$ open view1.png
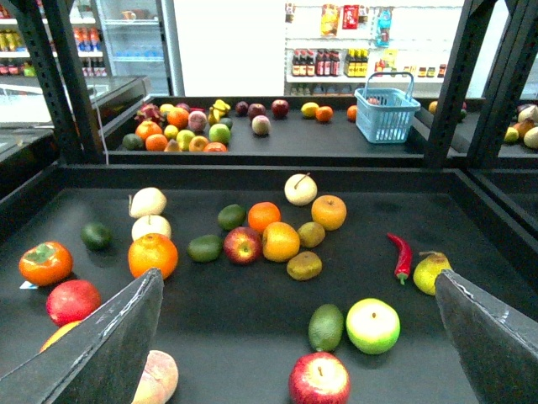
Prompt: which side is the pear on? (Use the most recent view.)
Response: left

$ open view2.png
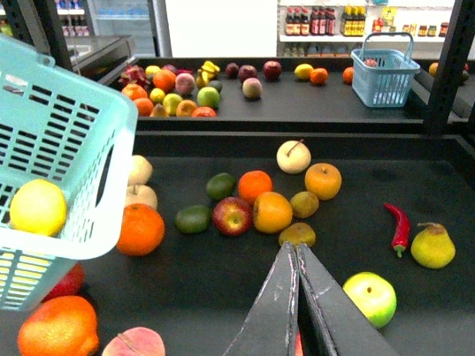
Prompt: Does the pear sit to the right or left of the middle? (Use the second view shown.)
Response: right

